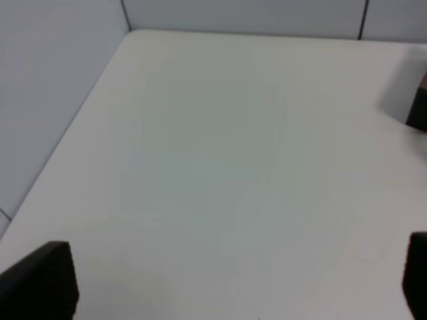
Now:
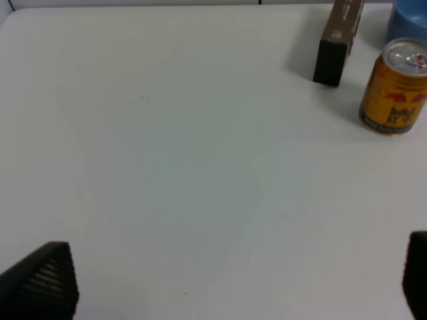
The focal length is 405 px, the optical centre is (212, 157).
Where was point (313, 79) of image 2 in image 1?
[406, 123]
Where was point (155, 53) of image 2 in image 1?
[252, 81]
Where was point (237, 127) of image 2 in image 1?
[322, 162]
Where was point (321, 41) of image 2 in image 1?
[419, 88]
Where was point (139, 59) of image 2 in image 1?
[236, 85]
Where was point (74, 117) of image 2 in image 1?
[174, 135]
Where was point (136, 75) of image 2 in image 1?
[232, 101]
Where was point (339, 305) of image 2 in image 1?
out of view
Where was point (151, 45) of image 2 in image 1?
[248, 73]
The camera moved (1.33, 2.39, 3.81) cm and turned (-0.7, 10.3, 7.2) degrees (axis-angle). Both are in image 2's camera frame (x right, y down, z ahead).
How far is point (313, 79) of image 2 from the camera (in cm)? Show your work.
Match in image 1: (406, 123)
Lens distortion: small
With the camera's turn undone = (406, 123) rotated by (0.7, -10.3, -7.2) degrees = (318, 102)
Disparity in y = 102 - 79 = 23 px
Pixels from centre = 102 - 157 = -55 px
Depth = (focal length * move down - pixels from centre * move ahead) / disparity = (405 * 2.39 - (-55) * 3.81) / 23 = (967.95 - (-209.55)) / 23 = 1177.5 / 23 = 51.2 cm
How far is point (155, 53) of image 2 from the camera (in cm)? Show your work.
Match in image 1: (252, 81)
Lens distortion: small
With the camera's turn undone = (252, 81) rotated by (0.7, -10.3, -7.2) degrees = (169, 76)
Disparity in y = 76 - 53 = 23 px
Pixels from centre = 76 - 157 = -81 px
Depth = (focal length * move down - pixels from centre * move ahead) / disparity = (405 * 2.39 - (-81) * 3.81) / 23 = (967.95 - (-308.61)) / 23 = 1276.56 / 23 = 55.5 cm
